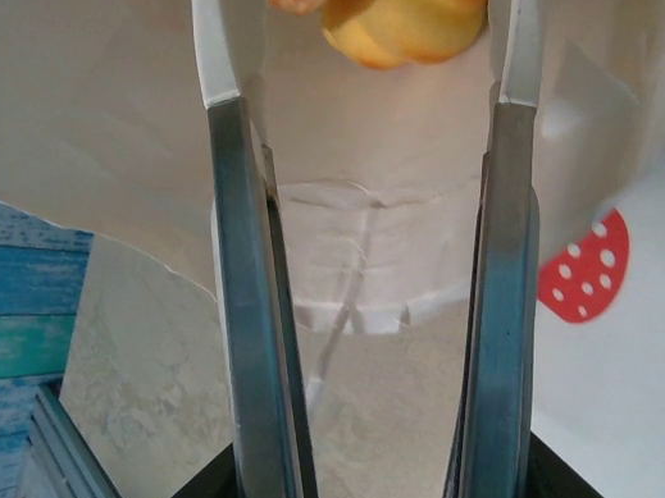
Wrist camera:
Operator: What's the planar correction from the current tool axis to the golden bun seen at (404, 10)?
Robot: right: 0.6 cm; up: 7.5 cm
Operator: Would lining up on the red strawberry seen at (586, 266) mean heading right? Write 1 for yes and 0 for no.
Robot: 1
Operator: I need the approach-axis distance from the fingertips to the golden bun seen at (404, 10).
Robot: around 13.0 cm
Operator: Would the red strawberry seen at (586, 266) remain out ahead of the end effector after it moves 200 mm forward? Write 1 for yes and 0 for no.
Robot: 0
